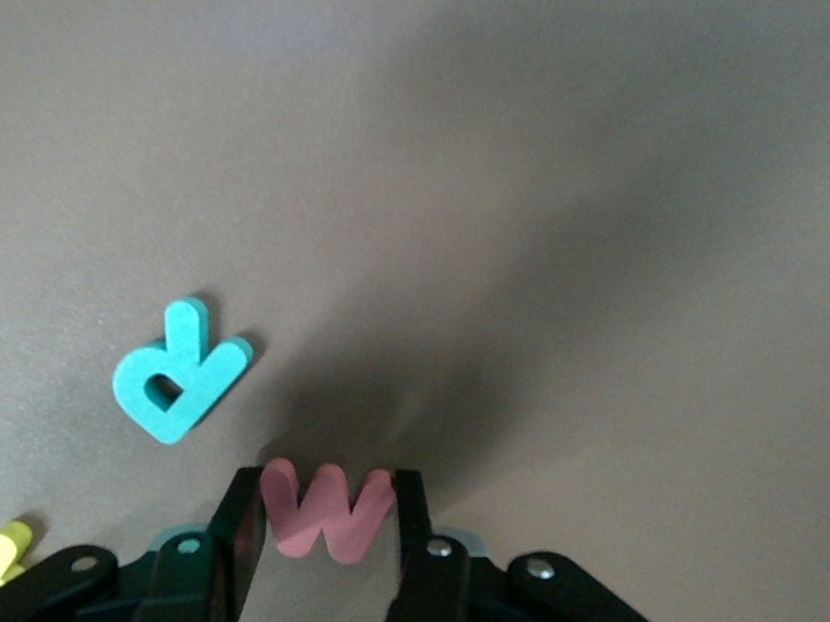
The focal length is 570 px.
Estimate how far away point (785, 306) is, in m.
0.161
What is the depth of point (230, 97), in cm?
14.7
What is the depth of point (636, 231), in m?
0.157
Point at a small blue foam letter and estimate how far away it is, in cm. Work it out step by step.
Pixel: (180, 359)
Edges: (136, 420), (208, 336)
Span in pixels = sqrt((208 - 136)**2 + (420 - 336)**2) = 111 px
Real span ~ 2.9 cm
Depth = focal length * real span / span in pixels = 570 * 2.9 / 111 = 14.9 cm
